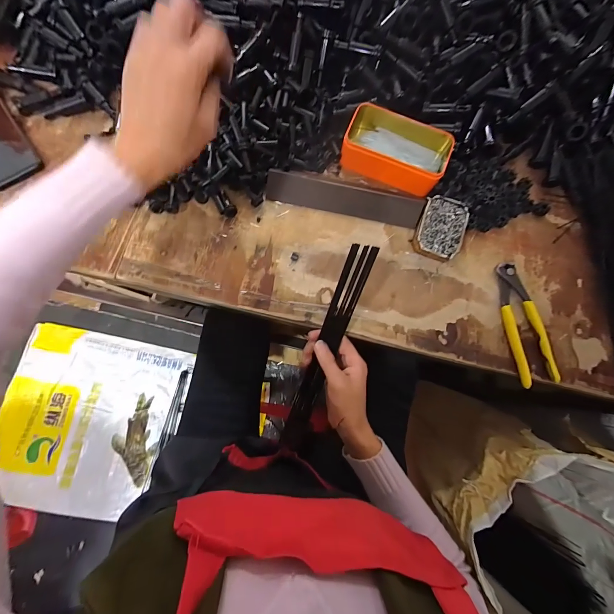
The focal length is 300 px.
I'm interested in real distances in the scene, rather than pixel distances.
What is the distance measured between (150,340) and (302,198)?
0.909 m

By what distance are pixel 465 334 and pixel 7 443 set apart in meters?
1.338

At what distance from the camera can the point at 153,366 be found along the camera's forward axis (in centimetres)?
106.1

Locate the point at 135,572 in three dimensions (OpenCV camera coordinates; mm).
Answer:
(-107, 165, 188)

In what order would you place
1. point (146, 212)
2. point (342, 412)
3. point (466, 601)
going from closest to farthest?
point (466, 601) < point (342, 412) < point (146, 212)

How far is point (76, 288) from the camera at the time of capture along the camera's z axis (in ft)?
3.018

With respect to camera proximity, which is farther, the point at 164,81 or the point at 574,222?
the point at 574,222

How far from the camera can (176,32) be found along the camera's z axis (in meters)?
0.235

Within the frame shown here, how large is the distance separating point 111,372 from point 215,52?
1.091 m

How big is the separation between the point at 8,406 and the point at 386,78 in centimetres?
137.6

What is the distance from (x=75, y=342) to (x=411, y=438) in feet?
3.649

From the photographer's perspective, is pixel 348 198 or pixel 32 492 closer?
pixel 348 198

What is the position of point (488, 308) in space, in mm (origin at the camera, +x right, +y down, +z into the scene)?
(250, 1, 417)

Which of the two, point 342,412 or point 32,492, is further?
point 32,492

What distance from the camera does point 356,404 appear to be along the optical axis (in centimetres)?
37.9

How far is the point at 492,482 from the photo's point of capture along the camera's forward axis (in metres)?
0.453

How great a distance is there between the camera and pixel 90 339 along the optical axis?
1.055 meters

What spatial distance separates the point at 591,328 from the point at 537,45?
1.303 feet

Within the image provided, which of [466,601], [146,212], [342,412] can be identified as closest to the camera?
[466,601]

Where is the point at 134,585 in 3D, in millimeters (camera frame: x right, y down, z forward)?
(-103, 167, 181)

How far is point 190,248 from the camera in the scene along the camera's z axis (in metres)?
0.412

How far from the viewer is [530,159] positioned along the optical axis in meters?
0.456

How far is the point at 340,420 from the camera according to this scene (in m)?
0.377
